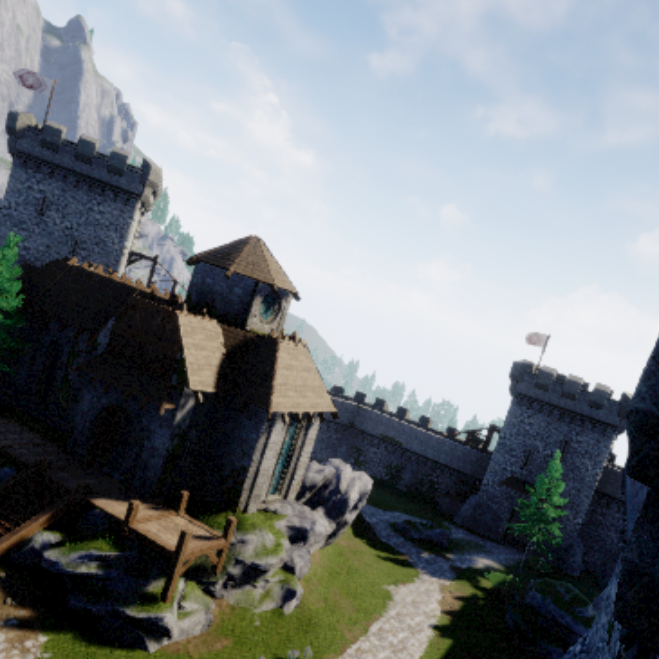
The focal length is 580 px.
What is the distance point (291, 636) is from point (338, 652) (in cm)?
241

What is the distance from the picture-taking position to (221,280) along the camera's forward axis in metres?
31.9

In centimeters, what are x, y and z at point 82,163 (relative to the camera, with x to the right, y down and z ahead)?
(-2051, -1352, 5307)

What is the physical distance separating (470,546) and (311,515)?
2258 cm

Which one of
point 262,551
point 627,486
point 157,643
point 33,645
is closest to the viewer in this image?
point 627,486

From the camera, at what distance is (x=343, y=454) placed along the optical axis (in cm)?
6469

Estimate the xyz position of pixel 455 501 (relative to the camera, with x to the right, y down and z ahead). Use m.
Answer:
(13.12, 17.84, 56.87)

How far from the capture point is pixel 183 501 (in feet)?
90.6

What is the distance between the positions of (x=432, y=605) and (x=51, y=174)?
1816 inches

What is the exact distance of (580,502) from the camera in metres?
50.1

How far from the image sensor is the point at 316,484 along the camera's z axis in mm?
34803

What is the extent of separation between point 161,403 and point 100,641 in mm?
10214

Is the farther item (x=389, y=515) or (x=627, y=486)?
(x=389, y=515)

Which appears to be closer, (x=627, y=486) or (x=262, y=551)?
(x=627, y=486)

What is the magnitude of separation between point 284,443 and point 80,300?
1566 centimetres

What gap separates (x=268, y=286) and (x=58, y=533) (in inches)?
623

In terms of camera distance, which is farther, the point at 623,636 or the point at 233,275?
the point at 233,275

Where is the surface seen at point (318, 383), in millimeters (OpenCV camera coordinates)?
(-506, 3327, 33619)

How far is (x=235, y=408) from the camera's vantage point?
30.1 meters

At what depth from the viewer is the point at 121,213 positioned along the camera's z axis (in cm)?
5467

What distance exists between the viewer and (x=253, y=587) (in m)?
27.3

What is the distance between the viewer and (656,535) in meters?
4.64

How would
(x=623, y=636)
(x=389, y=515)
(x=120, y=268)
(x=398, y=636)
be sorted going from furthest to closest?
(x=120, y=268) > (x=389, y=515) > (x=398, y=636) > (x=623, y=636)
